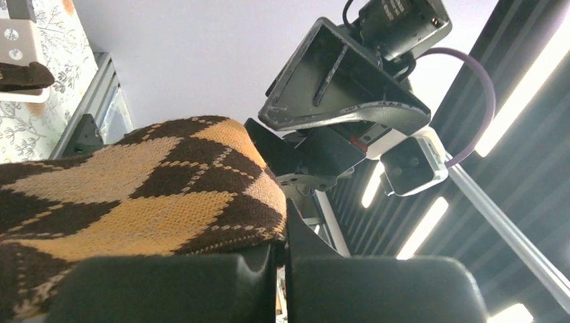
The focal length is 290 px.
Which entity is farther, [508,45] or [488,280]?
[488,280]

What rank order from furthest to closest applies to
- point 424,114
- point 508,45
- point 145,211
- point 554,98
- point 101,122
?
point 508,45
point 554,98
point 101,122
point 424,114
point 145,211

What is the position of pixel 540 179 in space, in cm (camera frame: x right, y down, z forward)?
(180.1, 10.5, 202.3)

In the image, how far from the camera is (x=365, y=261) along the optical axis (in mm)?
34

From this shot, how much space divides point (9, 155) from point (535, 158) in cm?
271.0

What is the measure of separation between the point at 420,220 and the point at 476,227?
1.828 feet

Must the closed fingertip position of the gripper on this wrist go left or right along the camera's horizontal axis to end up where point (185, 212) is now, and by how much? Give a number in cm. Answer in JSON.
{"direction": "left", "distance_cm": 2.9}

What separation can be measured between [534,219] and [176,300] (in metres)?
2.781

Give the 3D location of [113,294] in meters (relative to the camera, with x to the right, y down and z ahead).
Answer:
(-0.019, 0.014, 0.031)

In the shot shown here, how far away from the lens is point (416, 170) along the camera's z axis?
0.244 metres

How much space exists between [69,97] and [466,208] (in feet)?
9.824

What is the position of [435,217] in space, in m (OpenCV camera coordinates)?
(1.484, 0.530, 2.866)

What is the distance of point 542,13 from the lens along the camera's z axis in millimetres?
1885

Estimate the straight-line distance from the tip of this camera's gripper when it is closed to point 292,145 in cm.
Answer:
12.1

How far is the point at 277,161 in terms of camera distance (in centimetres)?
24.4

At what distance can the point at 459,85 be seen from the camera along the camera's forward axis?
258.5 cm

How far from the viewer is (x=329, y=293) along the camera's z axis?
0.032m

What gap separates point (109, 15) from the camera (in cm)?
58.7

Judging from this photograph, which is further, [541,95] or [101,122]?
[541,95]

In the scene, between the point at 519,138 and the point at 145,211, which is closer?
the point at 145,211

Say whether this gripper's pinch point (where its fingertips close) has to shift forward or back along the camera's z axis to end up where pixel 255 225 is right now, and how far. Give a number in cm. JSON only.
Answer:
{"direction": "back", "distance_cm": 6.1}

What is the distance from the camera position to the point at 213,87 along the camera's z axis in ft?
2.454

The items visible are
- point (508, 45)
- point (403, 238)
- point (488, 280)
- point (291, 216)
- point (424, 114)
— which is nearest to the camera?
point (291, 216)

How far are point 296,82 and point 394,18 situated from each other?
0.126m

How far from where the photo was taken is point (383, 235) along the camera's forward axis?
3641mm

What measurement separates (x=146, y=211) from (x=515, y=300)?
3.136 metres

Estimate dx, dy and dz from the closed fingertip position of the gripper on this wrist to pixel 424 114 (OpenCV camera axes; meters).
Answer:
(0.096, -0.053, 0.046)
